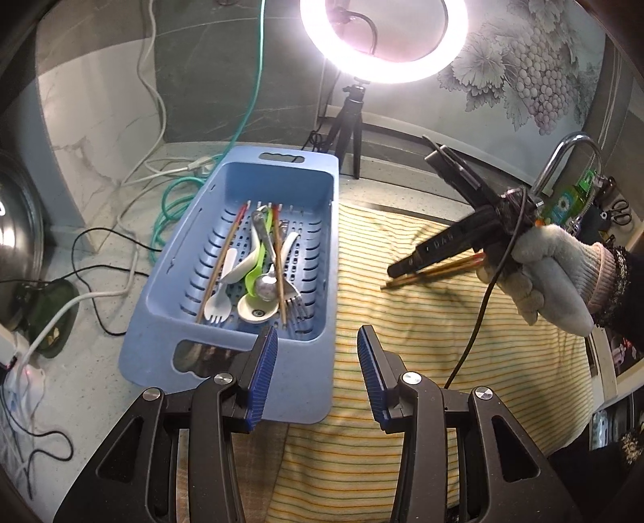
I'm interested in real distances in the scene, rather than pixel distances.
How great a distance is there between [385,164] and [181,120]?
44.8cm

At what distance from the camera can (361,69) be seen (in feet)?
0.902

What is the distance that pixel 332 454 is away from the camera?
16.6 cm

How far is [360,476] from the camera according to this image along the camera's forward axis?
0.152 metres

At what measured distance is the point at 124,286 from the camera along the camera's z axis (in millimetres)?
264

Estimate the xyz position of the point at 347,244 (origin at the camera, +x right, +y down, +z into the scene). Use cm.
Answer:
(3.7, -3.0, 31.3)

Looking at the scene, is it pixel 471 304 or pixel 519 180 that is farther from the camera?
pixel 519 180

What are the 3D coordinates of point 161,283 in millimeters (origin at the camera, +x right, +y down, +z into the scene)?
(-150, 14, 204)

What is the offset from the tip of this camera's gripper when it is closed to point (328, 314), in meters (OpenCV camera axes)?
(0.009, 0.003, 0.069)

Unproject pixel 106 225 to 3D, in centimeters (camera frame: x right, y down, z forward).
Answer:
(-35.8, -7.2, 30.1)

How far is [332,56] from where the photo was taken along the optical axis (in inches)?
10.05

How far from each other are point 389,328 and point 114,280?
0.370 metres

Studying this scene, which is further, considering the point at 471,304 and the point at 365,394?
the point at 471,304

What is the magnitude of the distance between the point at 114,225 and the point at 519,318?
67.3 cm

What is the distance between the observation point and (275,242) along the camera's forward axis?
12.37 inches

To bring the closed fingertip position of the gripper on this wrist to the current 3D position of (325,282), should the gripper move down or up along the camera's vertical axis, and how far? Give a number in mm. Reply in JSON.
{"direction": "up", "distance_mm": 21}

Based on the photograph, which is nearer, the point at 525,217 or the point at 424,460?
the point at 424,460

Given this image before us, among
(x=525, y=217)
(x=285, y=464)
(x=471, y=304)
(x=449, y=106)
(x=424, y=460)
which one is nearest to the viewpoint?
(x=424, y=460)

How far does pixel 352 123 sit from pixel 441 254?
279 mm

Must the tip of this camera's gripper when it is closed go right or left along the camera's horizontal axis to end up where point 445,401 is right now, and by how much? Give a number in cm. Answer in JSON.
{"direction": "right", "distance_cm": 4.2}

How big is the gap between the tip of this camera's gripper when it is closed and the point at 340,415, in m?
0.110

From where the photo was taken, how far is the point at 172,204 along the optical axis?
0.365 metres

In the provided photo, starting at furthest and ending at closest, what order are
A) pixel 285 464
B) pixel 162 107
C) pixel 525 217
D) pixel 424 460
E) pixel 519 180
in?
1. pixel 519 180
2. pixel 162 107
3. pixel 285 464
4. pixel 525 217
5. pixel 424 460

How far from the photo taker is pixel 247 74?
1.112 feet

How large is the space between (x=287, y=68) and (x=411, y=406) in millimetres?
487

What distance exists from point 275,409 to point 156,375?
0.309 feet

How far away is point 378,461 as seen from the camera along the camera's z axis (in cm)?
16.1
